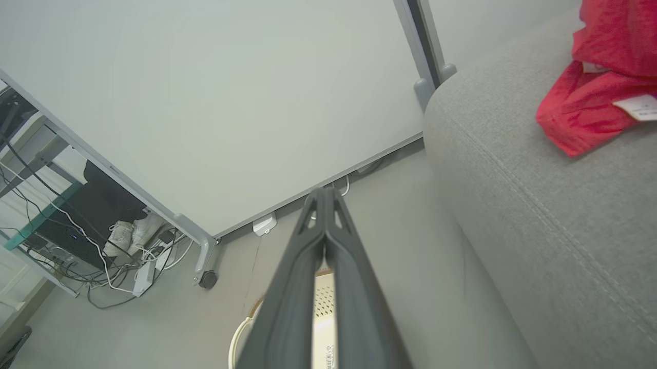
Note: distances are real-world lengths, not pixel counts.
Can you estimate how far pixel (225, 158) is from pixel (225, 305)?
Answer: 19.2 inches
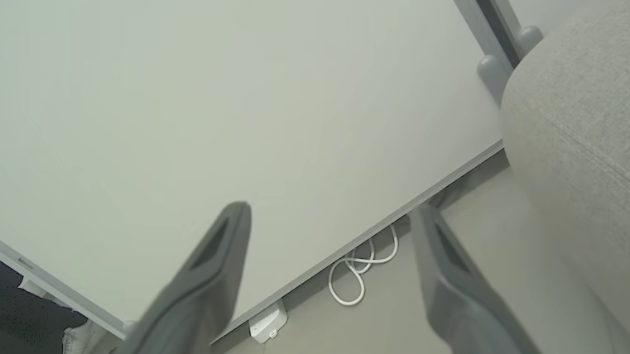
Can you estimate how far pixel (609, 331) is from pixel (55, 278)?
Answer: 40.6 inches
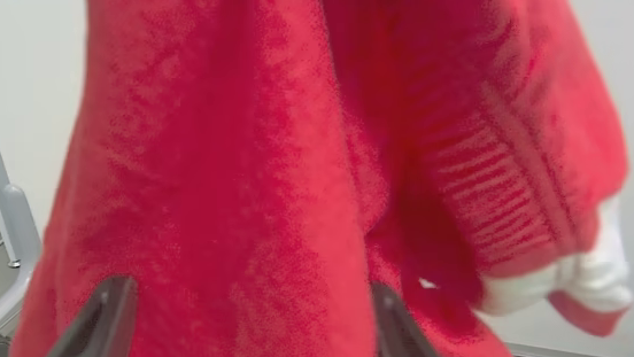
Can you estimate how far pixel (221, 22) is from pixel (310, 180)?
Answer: 1.3 inches
